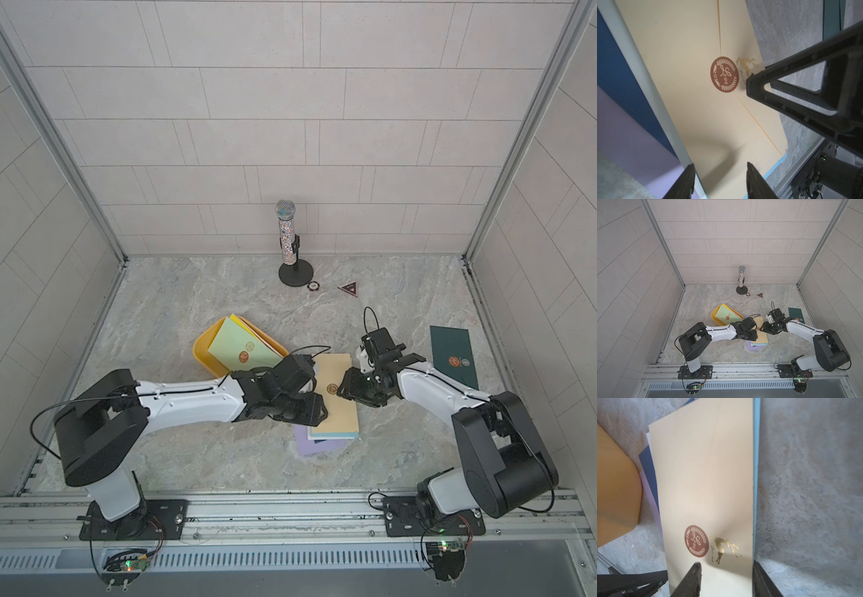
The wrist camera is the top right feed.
Question: In this photo, does the cream envelope at <696, 68> lie less than 7 cm from the point the shot was taken from?
Answer: Nope

Question: What's the depth of the surface at <795, 26> in this frame, in centimetres? Number only.
Answer: 19.6

Question: Distance between the surface at <655, 169> and the cream envelope at <696, 68> please
In centimetres, please. Number only.
Answer: 9.3

